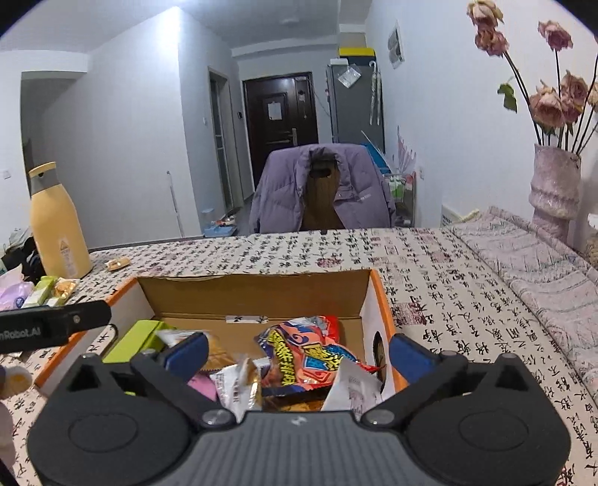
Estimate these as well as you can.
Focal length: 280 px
point-to-point distance point (382,79)–point (302,200) (meters)	2.16
distance from camera to point (178,50) (meters)	1.94
point (302,200) camera depth (meters)	1.14
farther of point (356,304) and point (396,92)	point (396,92)
point (382,79) camera depth (meters)	2.27
distance camera to point (85,127) (meters)	2.23
point (247,115) z-depth (meters)	4.14
